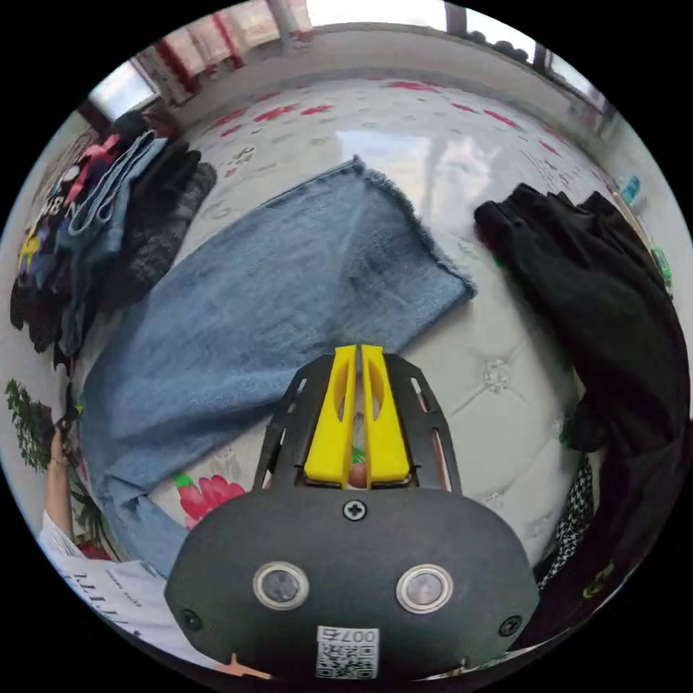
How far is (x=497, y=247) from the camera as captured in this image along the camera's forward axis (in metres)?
0.162

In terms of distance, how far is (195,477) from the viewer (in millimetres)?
172

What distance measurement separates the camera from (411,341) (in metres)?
0.163

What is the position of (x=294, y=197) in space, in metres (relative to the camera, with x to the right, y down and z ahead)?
(-0.067, -0.198, 0.208)

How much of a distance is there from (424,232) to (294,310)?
0.149 metres

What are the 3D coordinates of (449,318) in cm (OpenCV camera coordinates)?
(9.0, -3.1, 16.4)

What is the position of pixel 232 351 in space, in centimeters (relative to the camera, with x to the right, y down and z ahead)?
(-11.4, -0.2, 18.3)

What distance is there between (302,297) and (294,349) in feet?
0.164

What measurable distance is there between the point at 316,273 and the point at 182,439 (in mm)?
234

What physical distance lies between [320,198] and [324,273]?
11.7cm

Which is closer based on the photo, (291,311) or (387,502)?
(387,502)

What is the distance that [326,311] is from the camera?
17.8cm

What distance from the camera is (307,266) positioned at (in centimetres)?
18.7

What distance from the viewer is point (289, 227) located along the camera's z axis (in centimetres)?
19.7

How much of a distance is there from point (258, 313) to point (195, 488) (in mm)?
220

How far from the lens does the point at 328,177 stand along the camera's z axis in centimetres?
20.6

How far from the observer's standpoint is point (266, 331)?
0.601 ft

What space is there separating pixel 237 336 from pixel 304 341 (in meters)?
0.072

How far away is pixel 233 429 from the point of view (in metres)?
0.174
